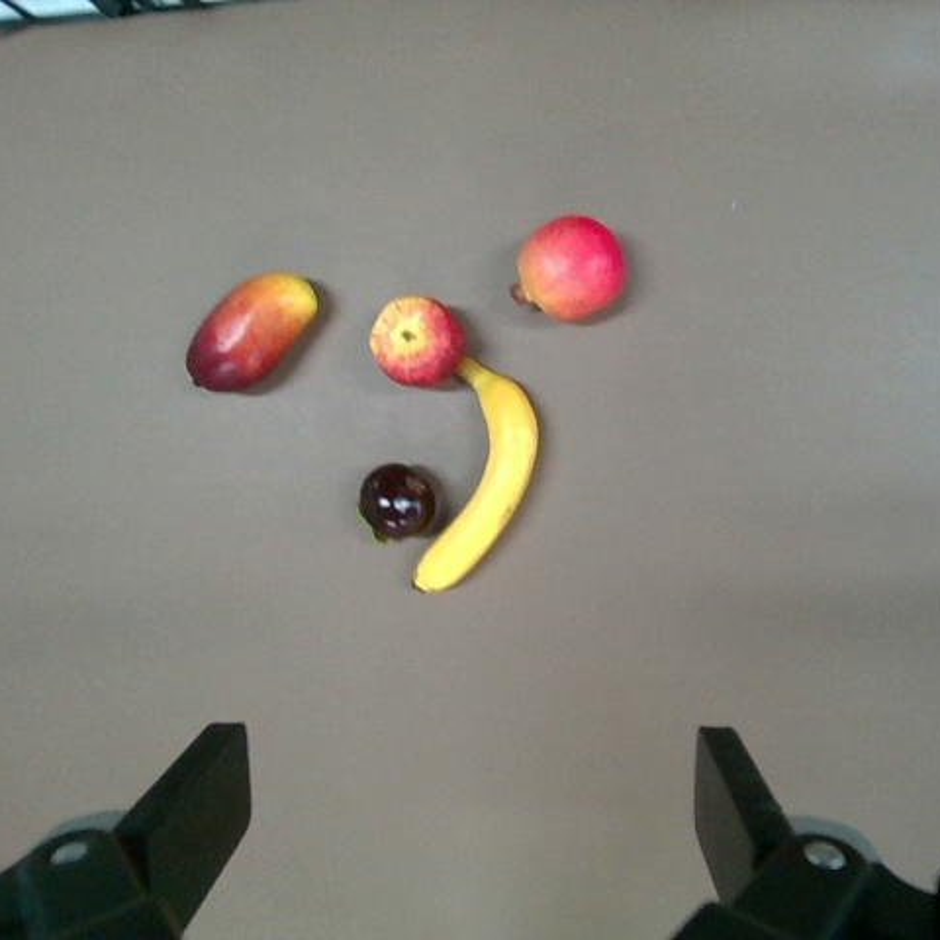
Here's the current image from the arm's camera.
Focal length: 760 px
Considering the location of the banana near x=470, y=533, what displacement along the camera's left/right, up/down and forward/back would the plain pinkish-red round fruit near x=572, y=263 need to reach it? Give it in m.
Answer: 0.076 metres left, 0.197 metres down and 0.055 metres forward.
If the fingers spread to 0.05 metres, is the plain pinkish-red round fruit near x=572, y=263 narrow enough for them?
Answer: No.
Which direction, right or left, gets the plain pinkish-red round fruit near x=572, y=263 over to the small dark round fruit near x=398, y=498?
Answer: Left.
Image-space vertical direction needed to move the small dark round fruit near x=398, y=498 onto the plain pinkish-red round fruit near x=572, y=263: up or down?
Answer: Up.
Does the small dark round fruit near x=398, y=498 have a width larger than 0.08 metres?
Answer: No.
